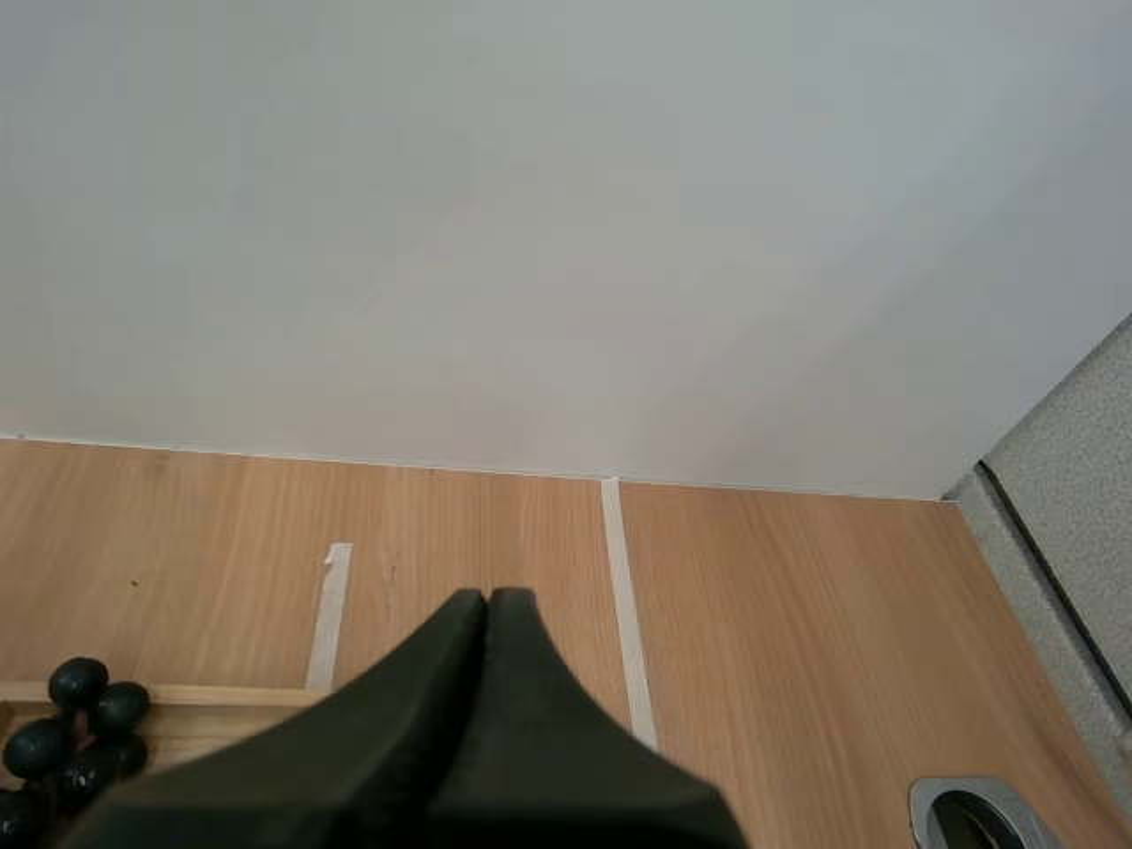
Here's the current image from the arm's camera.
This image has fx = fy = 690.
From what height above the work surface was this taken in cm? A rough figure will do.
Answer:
It's 36 centimeters up.
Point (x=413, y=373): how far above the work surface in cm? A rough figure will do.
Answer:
Its height is 8 centimeters.
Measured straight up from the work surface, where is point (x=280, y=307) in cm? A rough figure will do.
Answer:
It's 12 centimeters up.
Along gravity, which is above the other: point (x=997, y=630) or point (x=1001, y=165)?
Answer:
Point (x=1001, y=165) is higher.
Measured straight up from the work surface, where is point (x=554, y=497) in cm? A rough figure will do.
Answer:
Its height is 0 centimeters.
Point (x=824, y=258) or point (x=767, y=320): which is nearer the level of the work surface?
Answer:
It's point (x=767, y=320).
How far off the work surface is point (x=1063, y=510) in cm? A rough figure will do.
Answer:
It's 7 centimeters up.
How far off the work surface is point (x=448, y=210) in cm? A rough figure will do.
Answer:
It's 18 centimeters up.
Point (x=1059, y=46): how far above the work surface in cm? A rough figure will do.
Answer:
It's 29 centimeters up.
